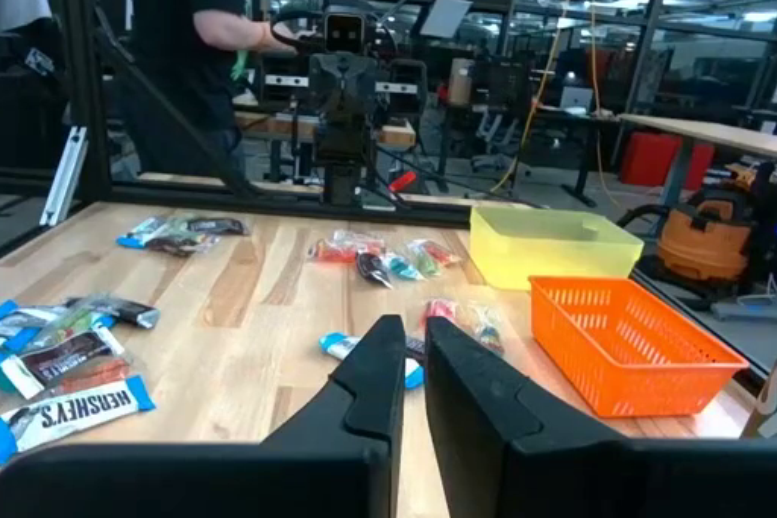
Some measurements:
**Relative to my gripper, is the orange basket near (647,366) on the left or the right?**
right

**How far above or below the gripper's pointing line is the orange basket in the wrist camera image, in cm? A rough figure will do. Don't use digits.**
down: thirteen centimetres

**In the approach direction, what's the distance between the fingertips and the orange basket, in cm? A rough figure will do. Don't use digits.**
twenty centimetres

